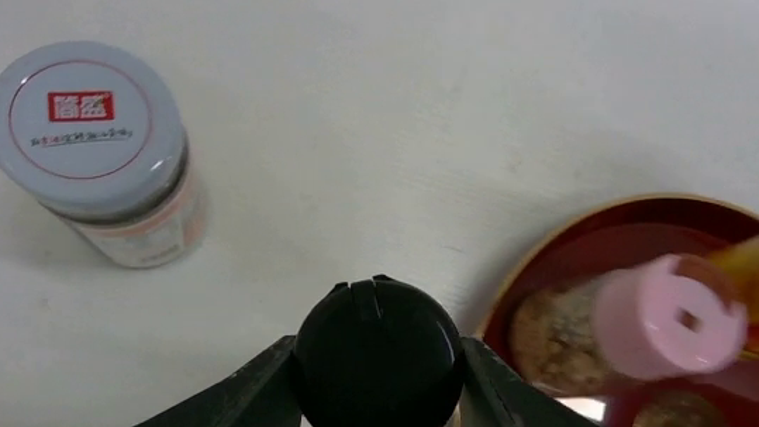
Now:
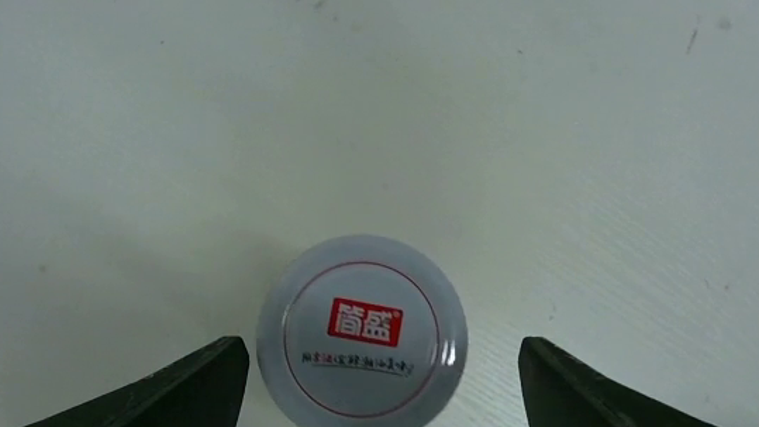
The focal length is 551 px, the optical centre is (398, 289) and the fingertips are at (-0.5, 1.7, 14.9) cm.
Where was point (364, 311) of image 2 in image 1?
[78, 98]
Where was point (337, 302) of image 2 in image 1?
[51, 95]
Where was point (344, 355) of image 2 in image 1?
[69, 134]
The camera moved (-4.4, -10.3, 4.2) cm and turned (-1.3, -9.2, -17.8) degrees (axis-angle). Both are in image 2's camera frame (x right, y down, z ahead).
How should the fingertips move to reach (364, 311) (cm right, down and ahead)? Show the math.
Match in image 1: (78, 98)
Lens distortion: small
Without the rotation = (78, 98) rotated by (1.3, 9.2, 17.8) degrees = (252, 26)
Shift in y = 26 − 311 = -285 px
Pixels from centre = 26 − 289 = -263 px
Depth = (focal length × move down − pixels from centre × move ahead) / shift = (551 × (-10.3) − (-263) × 4.2) / (-285) = (-5675.3 − (-1104.6)) / (-285) = -4570.7 / (-285) = 16.0 cm
Right of the camera = (x − centre x) × depth / focal length = (364 − 398) × 16.0 / 551 = -1.0 cm
Down from the camera = (y − centre y) × depth / focal length = (311 − 289) × 16.0 / 551 = 0.6 cm
From the fingertips = (right, down, depth) − fingertips = (-1.0, 0.6, 16.0) − (-0.5, 1.7, 14.9) = (-0.5, -1.1, 1.1) cm
Would closing now pinch that exact spot? no
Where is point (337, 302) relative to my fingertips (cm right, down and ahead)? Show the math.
Match in image 1: (51, 95)
Lens distortion: small
Without the rotation = (51, 95) rotated by (1.3, 9.2, 17.8) degrees = (231, 18)
Shift in y = 18 − 302 = -284 px
Pixels from centre = 18 − 289 = -271 px
Depth = (focal length × move down − pixels from centre × move ahead) / shift = (551 × (-10.3) − (-271) × 4.2) / (-284) = (-5675.3 − (-1138.2)) / (-284) = -4537.1 / (-284) = 16.0 cm
Right of the camera = (x − centre x) × depth / focal length = (337 − 398) × 16.0 / 551 = -1.8 cm
Down from the camera = (y − centre y) × depth / focal length = (302 − 289) × 16.0 / 551 = 0.4 cm
From the fingertips = (right, down, depth) − fingertips = (-1.8, 0.4, 16.0) − (-0.5, 1.7, 14.9) = (-1.3, -1.3, 1.1) cm
Would closing now pinch that exact spot? no
